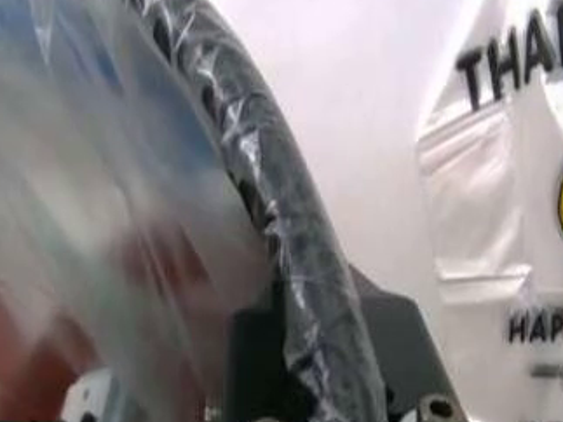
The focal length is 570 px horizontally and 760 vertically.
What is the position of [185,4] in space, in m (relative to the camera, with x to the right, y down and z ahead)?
(-0.020, -0.032, 0.119)

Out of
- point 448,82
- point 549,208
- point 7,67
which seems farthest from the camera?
point 448,82

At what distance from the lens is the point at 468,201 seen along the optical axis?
442mm

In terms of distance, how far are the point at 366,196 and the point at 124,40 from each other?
1.270 ft

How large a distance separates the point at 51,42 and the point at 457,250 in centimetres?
36.8

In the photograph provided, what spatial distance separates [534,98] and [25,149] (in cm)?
33.9

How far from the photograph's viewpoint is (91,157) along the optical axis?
0.518 ft

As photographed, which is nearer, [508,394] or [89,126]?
[89,126]

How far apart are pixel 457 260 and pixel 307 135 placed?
165 mm

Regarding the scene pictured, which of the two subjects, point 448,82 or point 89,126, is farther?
point 448,82

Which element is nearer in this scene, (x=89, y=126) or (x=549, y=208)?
(x=89, y=126)

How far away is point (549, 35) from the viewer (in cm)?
38.6

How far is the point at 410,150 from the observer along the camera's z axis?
0.48m

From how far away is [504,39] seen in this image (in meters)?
0.41

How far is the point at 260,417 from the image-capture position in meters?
0.10

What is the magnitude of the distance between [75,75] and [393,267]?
383mm

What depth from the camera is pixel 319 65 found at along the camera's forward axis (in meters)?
0.53

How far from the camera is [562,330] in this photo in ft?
1.28

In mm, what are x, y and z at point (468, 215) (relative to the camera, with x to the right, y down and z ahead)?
(141, 3, 443)

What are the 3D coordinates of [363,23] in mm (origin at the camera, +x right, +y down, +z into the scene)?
(68, -118, 498)

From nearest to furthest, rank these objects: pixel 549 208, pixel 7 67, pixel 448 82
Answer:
1. pixel 7 67
2. pixel 549 208
3. pixel 448 82

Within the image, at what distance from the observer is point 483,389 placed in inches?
17.26

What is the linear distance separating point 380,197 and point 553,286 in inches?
5.96
